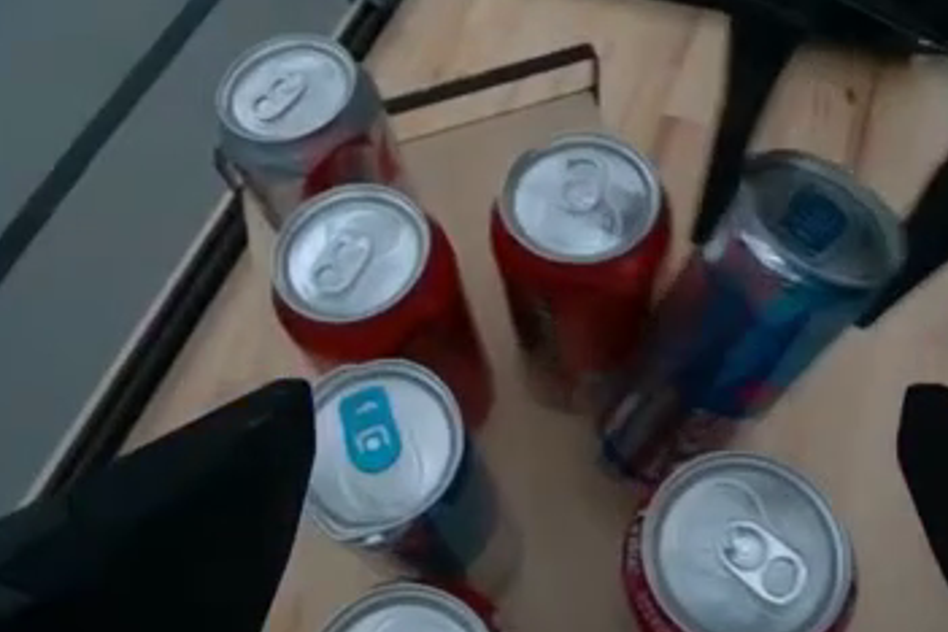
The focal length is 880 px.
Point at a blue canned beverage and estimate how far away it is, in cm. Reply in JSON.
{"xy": [760, 309], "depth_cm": 25.3}
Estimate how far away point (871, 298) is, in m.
0.242
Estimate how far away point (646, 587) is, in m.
0.233
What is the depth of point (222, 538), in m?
0.082
